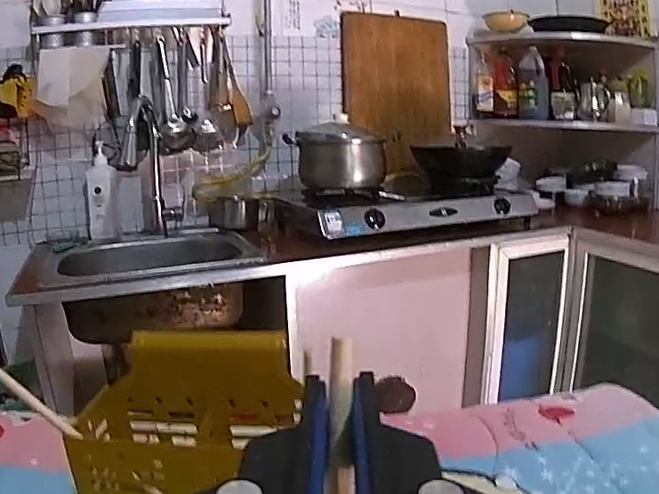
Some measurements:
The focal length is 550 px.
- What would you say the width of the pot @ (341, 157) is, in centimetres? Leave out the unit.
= 24.9
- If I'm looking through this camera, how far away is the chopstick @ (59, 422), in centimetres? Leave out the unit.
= 27.7
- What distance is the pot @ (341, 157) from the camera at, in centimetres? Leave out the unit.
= 141.7
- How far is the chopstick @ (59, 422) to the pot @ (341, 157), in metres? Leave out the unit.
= 1.200
